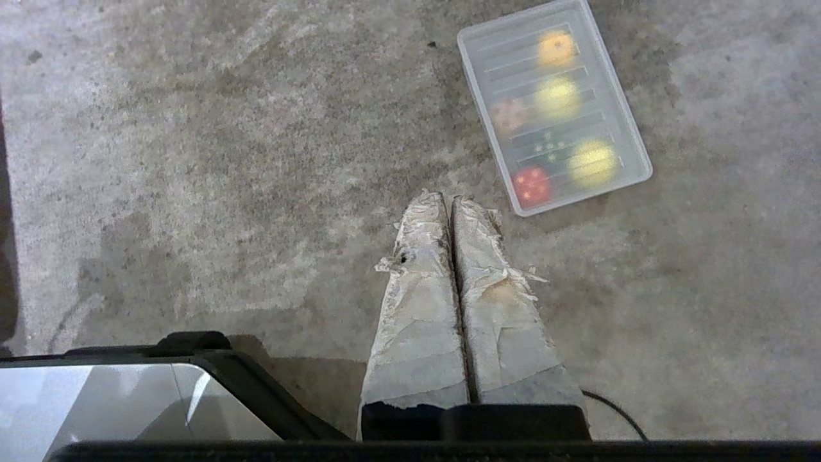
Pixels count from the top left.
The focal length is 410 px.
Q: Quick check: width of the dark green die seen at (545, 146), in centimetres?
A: 4.9 cm.
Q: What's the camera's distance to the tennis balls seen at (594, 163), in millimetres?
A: 557 mm.
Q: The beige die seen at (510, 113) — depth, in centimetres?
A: 57.2 cm.
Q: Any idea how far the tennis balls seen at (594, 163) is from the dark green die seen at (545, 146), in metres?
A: 0.069 m.
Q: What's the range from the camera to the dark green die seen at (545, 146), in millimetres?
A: 566 mm.
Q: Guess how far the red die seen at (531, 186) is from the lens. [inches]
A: 22.1 in.
